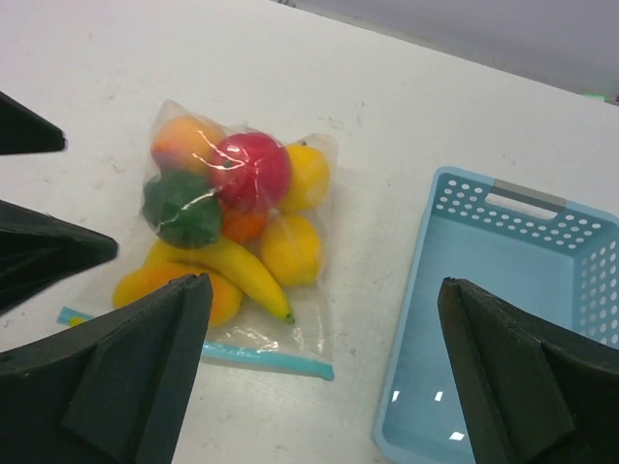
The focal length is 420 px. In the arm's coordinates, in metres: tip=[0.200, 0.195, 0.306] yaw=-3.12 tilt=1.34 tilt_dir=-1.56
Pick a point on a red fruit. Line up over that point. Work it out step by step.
Red fruit: pixel (250, 162)
Where the gripper would land: (308, 387)
Error right in the picture ≈ -0.057 m
Error up in the picture ≈ 0.171 m
Picture right, in the arm's axes = (cos(yaw), sin(yaw)) = (cos(-3.12), sin(-3.12)) = (-1.000, -0.022)
Picture up, in the arm's axes = (-sin(yaw), cos(yaw)) = (0.022, -1.000)
Move = error right · picture right + error up · picture up = -0.057 · (-1.000, -0.022) + 0.171 · (0.022, -1.000) = (0.061, -0.170) m
Goal = tip + move = (0.200, 0.195) + (0.061, -0.170) = (0.261, 0.025) m
Length of the move = √(0.061² + (-0.170)²) = 0.181 m
Lined up before the move (within 0.02 m)? 0.181 ≥ 0.02, so no
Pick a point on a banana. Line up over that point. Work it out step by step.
Banana: pixel (224, 255)
Where the gripper would land: (308, 387)
Error right in the picture ≈ -0.086 m
Error up in the picture ≈ 0.113 m
Picture right, in the arm's axes = (cos(yaw), sin(yaw)) = (cos(-3.12), sin(-3.12)) = (-1.000, -0.022)
Picture up, in the arm's axes = (-sin(yaw), cos(yaw)) = (0.022, -1.000)
Move = error right · picture right + error up · picture up = -0.086 · (-1.000, -0.022) + 0.113 · (0.022, -1.000) = (0.088, -0.111) m
Goal = tip + move = (0.200, 0.195) + (0.088, -0.111) = (0.288, 0.084) m
Length of the move = √(0.088² + (-0.111)²) = 0.142 m
Lined up before the move (within 0.02 m)? 0.142 ≥ 0.02, so no
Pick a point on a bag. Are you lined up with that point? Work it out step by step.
Bag: pixel (233, 216)
Where the gripper would land: (308, 387)
Error right in the picture ≈ -0.075 m
Error up in the picture ≈ 0.140 m
Picture right, in the arm's axes = (cos(yaw), sin(yaw)) = (cos(-3.12), sin(-3.12)) = (-1.000, -0.022)
Picture up, in the arm's axes = (-sin(yaw), cos(yaw)) = (0.022, -1.000)
Move = error right · picture right + error up · picture up = -0.075 · (-1.000, -0.022) + 0.140 · (0.022, -1.000) = (0.078, -0.138) m
Goal = tip + move = (0.200, 0.195) + (0.078, -0.138) = (0.278, 0.057) m
Length of the move = √(0.078² + (-0.138)²) = 0.159 m
Lined up (within 0.02 m)? 0.159 ≥ 0.02, so no
